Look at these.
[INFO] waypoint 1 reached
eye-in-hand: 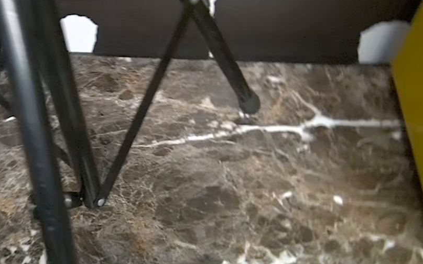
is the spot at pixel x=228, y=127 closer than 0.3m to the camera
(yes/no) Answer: No.
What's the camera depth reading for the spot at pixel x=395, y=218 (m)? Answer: 0.317m.
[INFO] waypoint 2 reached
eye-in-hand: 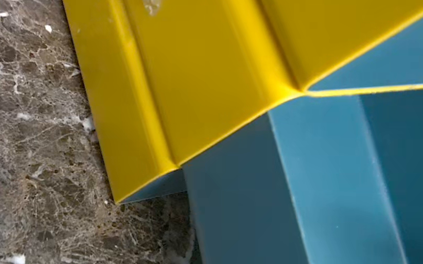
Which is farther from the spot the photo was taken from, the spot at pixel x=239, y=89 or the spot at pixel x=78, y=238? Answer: The spot at pixel x=78, y=238.
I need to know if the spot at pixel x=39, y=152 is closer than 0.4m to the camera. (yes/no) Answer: Yes.
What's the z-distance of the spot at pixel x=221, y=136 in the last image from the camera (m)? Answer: 0.162m.
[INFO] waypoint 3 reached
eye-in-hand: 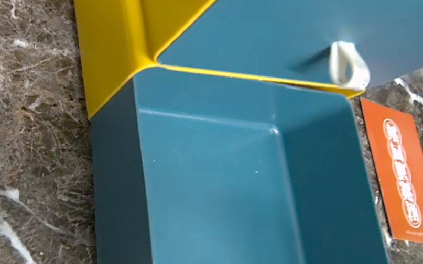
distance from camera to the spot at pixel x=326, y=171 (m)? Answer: 0.297m.
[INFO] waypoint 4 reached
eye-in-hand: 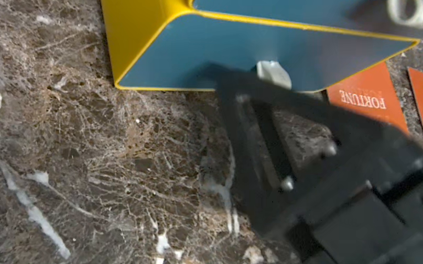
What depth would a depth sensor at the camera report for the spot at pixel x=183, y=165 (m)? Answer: 0.231m.
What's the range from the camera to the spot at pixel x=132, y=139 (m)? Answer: 0.213m.
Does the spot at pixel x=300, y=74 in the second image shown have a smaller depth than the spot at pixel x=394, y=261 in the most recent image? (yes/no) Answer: Yes.
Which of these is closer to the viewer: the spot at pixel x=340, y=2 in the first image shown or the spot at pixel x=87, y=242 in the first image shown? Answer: The spot at pixel x=87, y=242 in the first image shown.
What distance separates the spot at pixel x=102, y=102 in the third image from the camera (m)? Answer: 0.198m.
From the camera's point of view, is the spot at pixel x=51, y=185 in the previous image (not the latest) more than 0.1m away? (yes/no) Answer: Yes.
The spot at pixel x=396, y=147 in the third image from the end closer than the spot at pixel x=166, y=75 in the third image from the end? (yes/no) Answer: No.
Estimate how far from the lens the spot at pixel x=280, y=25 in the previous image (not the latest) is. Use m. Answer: 0.169m.
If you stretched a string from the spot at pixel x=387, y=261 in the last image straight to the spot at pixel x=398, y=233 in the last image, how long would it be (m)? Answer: 0.012m.
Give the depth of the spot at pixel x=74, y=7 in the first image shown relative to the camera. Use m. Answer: 0.424m.
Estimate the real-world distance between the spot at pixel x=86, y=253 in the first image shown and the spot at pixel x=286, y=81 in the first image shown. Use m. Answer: 0.273m.
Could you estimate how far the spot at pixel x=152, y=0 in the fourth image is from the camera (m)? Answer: 0.177m.
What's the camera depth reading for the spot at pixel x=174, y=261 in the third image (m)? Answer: 0.226m.
